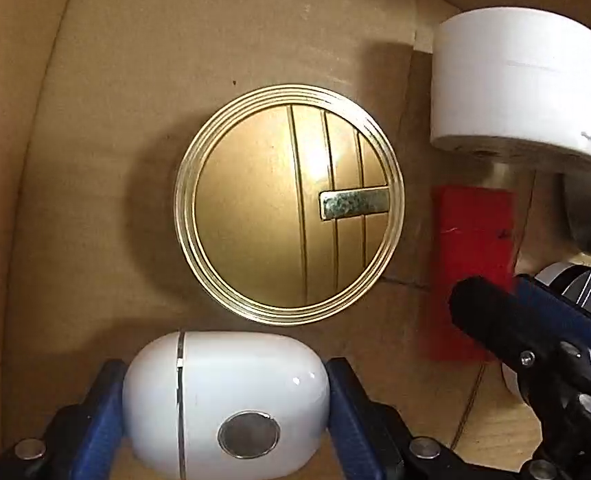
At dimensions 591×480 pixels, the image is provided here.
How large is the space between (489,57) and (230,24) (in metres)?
0.080

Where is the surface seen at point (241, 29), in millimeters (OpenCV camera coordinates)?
(-15, -68, 123)

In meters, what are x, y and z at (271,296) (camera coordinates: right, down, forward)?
(-0.006, 0.015, 0.108)

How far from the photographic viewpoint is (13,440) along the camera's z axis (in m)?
0.115

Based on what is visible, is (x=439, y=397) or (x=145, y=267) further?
(x=439, y=397)

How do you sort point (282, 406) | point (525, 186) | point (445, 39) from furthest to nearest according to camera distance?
point (525, 186)
point (445, 39)
point (282, 406)

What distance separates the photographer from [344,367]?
11.0 centimetres

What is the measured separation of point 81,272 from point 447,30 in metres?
0.138

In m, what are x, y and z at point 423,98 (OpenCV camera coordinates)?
(0.049, -0.052, 0.147)

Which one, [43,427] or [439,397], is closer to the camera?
[43,427]

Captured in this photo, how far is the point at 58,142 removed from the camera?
0.362ft

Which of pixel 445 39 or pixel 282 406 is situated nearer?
pixel 282 406

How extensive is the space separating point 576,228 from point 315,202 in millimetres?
151

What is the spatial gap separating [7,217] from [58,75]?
0.047 m

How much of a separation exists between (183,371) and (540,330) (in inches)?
3.58

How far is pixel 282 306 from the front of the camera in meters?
0.109

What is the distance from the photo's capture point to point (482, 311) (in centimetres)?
12.4

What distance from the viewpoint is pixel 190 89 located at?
0.398 feet

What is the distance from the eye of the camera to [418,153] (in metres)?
0.150

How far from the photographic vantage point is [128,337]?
0.126 m

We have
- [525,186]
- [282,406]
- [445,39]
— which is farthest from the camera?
[525,186]

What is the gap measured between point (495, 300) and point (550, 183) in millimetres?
95

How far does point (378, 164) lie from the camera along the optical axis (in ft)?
0.362
